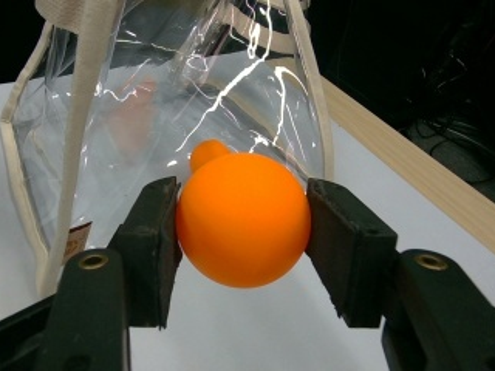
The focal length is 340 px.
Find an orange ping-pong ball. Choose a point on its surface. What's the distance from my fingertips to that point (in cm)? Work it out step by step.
Where the fingertips would meet: at (241, 204), depth ≈ 11.2 cm
Orange ping-pong ball: at (243, 212), depth ≈ 7.7 cm
Forward = object depth - fingertip depth = 7.7 - 11.2 = -3.5 cm
Right of the fingertips ≈ -0.2 cm
Down from the fingertips ≈ 0.0 cm
Distance = √(forward² + right² + down²) = √((-3.5)² + (-0.2)² + 0.0²) = 3.5 cm
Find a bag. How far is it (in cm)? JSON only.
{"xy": [153, 74], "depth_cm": 41.0}
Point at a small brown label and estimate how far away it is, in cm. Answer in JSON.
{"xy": [79, 232], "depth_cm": 19.9}
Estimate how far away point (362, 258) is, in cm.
7.0
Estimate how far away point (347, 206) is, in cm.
8.1
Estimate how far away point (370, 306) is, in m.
0.074
